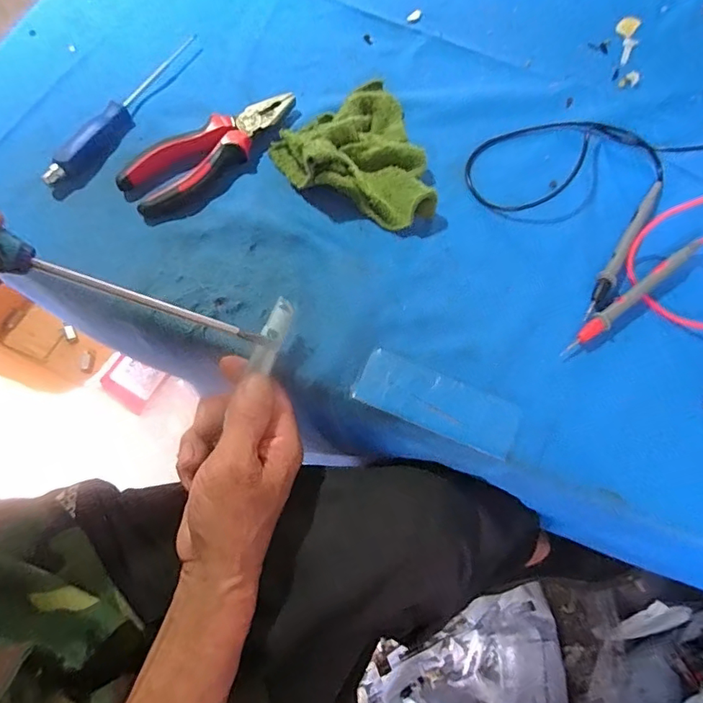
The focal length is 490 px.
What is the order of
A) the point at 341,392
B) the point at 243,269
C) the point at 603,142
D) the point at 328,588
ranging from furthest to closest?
1. the point at 603,142
2. the point at 243,269
3. the point at 341,392
4. the point at 328,588

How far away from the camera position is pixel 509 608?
851 millimetres

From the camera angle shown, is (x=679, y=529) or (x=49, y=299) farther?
(x=49, y=299)

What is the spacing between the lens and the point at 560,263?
38.3 centimetres

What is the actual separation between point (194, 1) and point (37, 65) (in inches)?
6.27

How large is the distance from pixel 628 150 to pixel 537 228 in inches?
4.51

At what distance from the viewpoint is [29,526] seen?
35.0 cm

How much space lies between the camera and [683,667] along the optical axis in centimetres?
73.1

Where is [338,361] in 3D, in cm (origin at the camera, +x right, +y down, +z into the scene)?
(-0.9, 0.7, 35.1)

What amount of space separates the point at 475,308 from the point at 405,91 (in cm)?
21.9

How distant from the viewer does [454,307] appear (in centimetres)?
36.8

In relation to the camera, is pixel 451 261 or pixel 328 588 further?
pixel 451 261

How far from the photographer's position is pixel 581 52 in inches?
18.21

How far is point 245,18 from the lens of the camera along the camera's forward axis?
475 millimetres

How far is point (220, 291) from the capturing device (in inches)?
14.63

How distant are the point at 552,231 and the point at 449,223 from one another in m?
0.083

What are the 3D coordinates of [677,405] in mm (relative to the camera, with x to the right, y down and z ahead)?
(233, 38, 351)

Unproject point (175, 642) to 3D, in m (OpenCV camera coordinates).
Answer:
(-0.102, 0.168, 0.284)

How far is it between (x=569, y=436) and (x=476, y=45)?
1.217 ft

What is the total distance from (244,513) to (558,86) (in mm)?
449

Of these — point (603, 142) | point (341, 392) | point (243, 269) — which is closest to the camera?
point (341, 392)

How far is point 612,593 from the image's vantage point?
85.7 centimetres
